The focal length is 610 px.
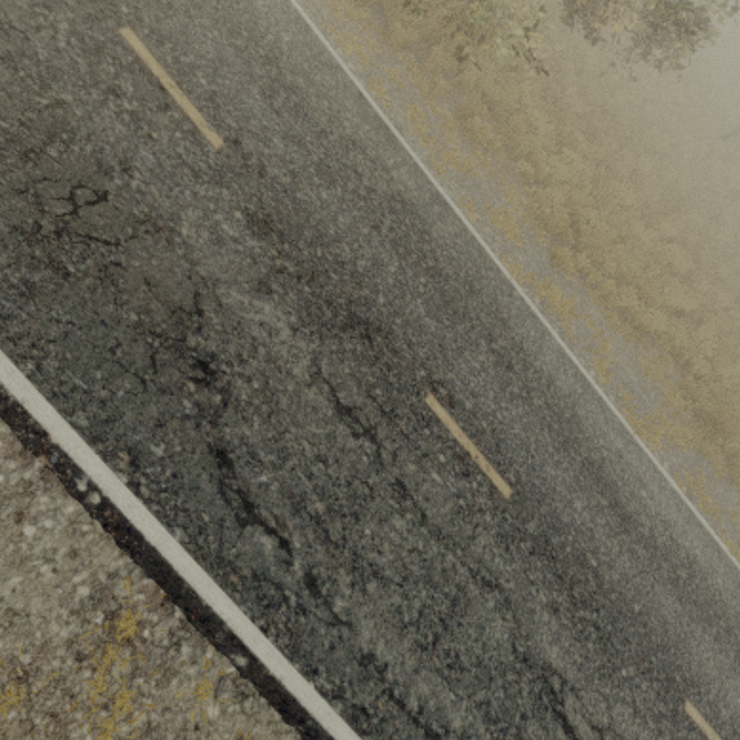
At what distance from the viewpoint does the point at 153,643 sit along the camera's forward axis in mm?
5197

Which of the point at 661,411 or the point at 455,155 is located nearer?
the point at 455,155

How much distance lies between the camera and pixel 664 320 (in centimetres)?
1328

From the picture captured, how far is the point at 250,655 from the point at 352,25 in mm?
9974

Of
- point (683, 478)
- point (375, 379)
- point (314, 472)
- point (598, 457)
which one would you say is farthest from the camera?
point (683, 478)

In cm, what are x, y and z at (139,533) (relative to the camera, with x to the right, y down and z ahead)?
(-202, 140, 526)

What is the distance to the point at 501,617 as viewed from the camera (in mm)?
7685

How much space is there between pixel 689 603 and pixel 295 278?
8297 millimetres

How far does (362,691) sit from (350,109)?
776cm

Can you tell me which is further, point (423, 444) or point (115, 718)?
point (423, 444)

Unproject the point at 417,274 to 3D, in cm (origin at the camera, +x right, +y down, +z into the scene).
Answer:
(64, -141, 880)

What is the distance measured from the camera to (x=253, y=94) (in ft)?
25.4

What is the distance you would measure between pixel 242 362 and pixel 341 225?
270 cm

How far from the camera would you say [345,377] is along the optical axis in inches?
285

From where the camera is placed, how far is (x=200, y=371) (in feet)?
19.7

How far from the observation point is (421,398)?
7.97 meters

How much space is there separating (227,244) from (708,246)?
16.7m

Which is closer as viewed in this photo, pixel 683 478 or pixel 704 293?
pixel 683 478

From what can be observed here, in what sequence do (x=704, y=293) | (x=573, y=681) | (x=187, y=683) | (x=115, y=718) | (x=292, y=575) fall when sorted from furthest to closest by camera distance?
(x=704, y=293)
(x=573, y=681)
(x=292, y=575)
(x=187, y=683)
(x=115, y=718)

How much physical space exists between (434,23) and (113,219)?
350 inches

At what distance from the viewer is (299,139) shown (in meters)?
8.05

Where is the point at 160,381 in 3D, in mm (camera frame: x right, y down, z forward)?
(-2033, 91, 5710)

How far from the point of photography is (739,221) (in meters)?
22.2
